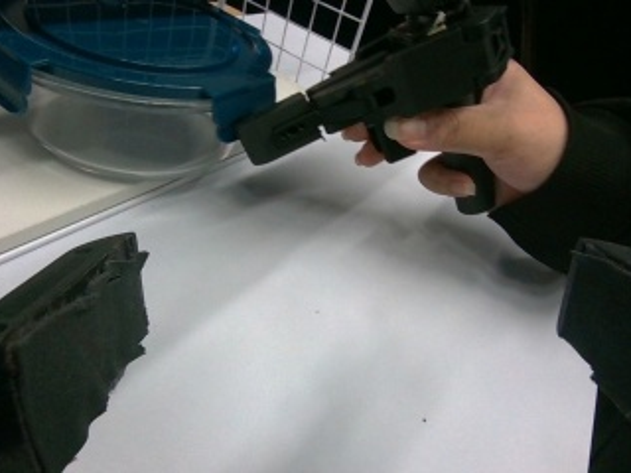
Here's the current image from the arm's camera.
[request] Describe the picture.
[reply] A hand in a dark sleeve holds a black gun-shaped object over a white surface, near a clear container with a blue lid, with dark gripper jaws at the edges of the view.
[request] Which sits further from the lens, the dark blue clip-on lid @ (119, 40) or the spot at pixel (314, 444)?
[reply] The more distant is the dark blue clip-on lid @ (119, 40).
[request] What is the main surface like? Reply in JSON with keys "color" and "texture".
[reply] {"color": "white", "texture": "smooth"}
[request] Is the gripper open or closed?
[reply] Wide open
